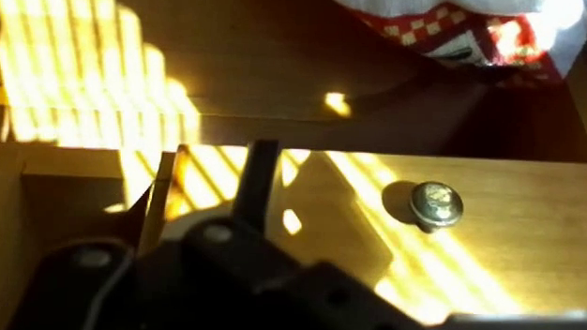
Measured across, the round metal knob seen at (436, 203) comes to 0.8 inches.
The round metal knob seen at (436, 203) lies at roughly 10.7 inches from the camera.
